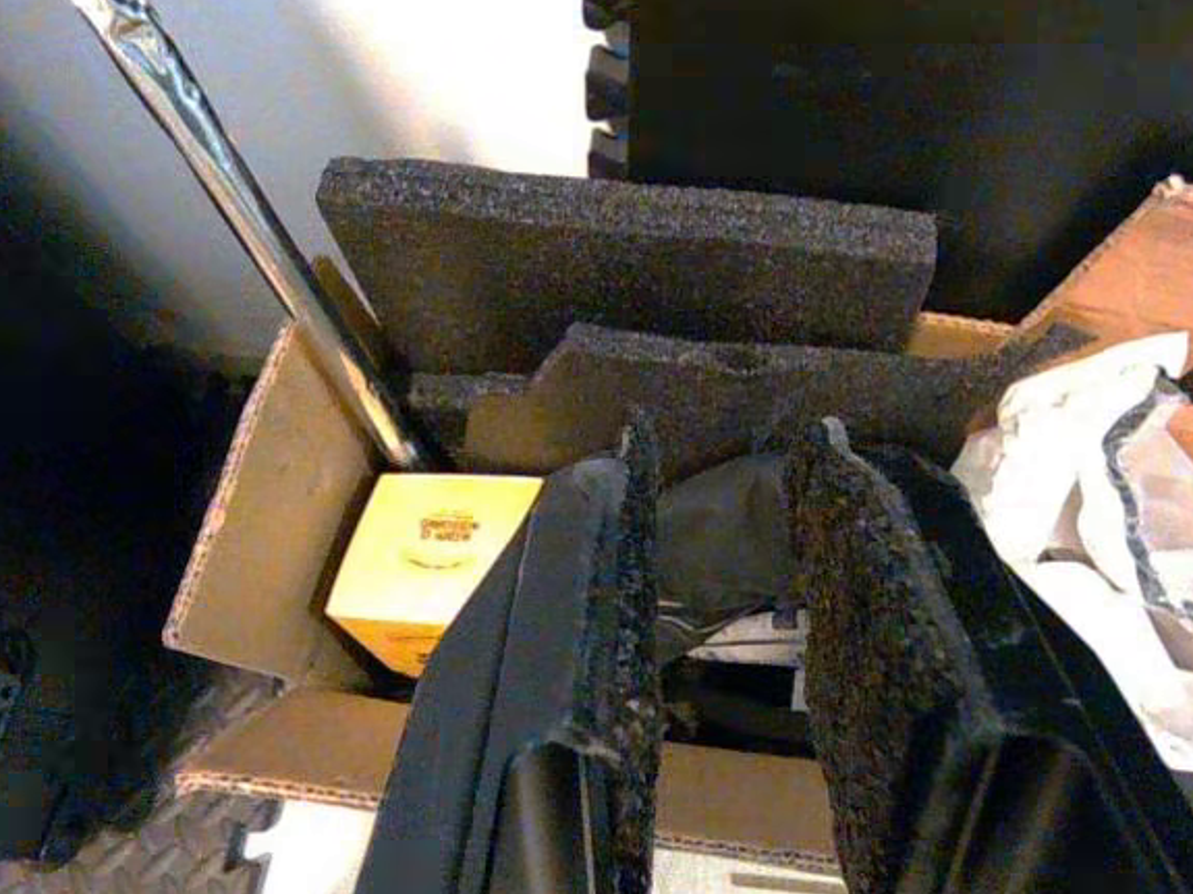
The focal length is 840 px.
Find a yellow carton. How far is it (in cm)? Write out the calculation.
Location: (434, 532)
Edges: (357, 637), (468, 475)
Apparent size = √((468 - 357)² + (637 - 475)²) = 196 px
Real size ≈ 8.8 cm
Distance from the camera = focal length × real size / apparent size = 840 × 8.8 / 196 = 37.7 cm
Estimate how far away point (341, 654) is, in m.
0.410
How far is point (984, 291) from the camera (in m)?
0.336
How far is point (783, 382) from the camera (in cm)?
32.4
